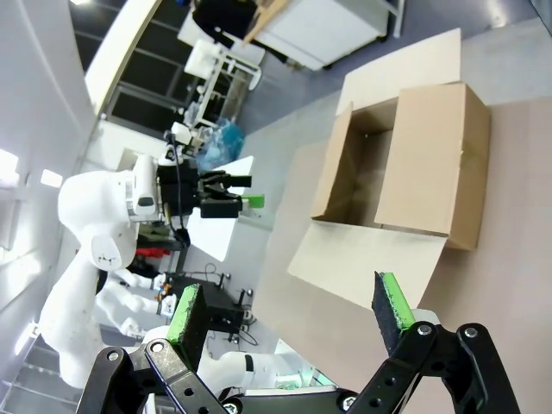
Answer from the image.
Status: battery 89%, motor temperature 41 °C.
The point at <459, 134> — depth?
39.7 centimeters

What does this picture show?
It shows a robot gripper's view of an open cardboard box on a brown surface, with white robot arms and lab equipment off to the left.

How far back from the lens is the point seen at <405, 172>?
45.3 centimeters

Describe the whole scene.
A black gripper with green-lined fingertips reaches in from the bottom edge, and an open cardboard box sits on a brown surface at the right. On the left are white robot arms, one with a black gripper, and the room behind holds furniture, cables and dark windows or panels. The view is tilted, so the room appears turned on its side.

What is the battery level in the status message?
The battery level is 89%.

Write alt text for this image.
An open cardboard box seen past a black gripper in a robotics lab.

